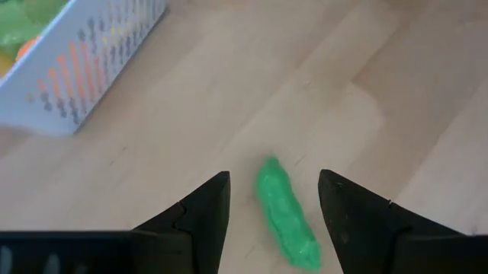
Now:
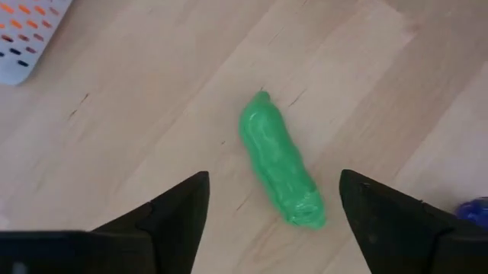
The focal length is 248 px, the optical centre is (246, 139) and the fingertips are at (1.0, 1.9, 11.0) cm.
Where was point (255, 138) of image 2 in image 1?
[266, 194]
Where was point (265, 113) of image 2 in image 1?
[275, 172]
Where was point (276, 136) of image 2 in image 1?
[283, 192]
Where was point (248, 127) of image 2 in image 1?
[262, 185]
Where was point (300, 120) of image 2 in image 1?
[300, 180]
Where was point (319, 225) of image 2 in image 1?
[316, 267]
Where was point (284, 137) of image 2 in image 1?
[289, 193]
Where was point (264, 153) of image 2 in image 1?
[275, 207]
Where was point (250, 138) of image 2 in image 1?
[263, 193]
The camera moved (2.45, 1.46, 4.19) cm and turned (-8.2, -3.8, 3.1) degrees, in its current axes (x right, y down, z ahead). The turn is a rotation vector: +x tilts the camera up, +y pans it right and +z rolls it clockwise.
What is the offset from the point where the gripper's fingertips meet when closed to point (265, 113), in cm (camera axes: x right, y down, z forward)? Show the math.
Same point in image 1: (275, 172)
Lens distortion: small
With the camera's turn undone = (275, 172) rotated by (8.2, 3.8, -3.1) degrees = (292, 134)
Parallax in x = 292 - 265 = 27 px
Pixels from centre = 292 - 246 = 46 px
Depth = (focal length * move right - pixels from centre * move ahead) / parallax = (248 * 2.45 - 46 * 4.19) / 27 = (607.6 - 192.74) / 27 = 414.86 / 27 = 15.4 cm
Right of the camera = (x - centre x) * depth / focal length = (265 - 246) * 15.4 / 248 = 1.2 cm
Down from the camera = (y - centre y) * depth / focal length = (113 - 139) * 15.4 / 248 = -1.6 cm
From the fingertips = (right, down, depth) - fingertips = (1.2, -1.6, 15.4) - (1.0, 1.9, 11.0) = (0.2, -3.5, 4.4) cm
If I closed now, would that point be between the fingertips? no
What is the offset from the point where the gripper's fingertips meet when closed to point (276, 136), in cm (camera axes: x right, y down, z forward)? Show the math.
Same point in image 1: (283, 192)
Lens distortion: small
With the camera's turn undone = (283, 192) rotated by (8.2, 3.8, -3.1) degrees = (301, 154)
Parallax in x = 301 - 276 = 25 px
Pixels from centre = 301 - 246 = 55 px
Depth = (focal length * move right - pixels from centre * move ahead) / parallax = (248 * 2.45 - 55 * 4.19) / 25 = (607.6 - 230.45) / 25 = 377.15 / 25 = 15.1 cm
Right of the camera = (x - centre x) * depth / focal length = (276 - 246) * 15.1 / 248 = 1.8 cm
Down from the camera = (y - centre y) * depth / focal length = (136 - 139) * 15.1 / 248 = -0.2 cm
From the fingertips = (right, down, depth) - fingertips = (1.8, -0.2, 15.1) - (1.0, 1.9, 11.0) = (0.8, -2.1, 4.1) cm
If I closed now, would that point be between the fingertips? no
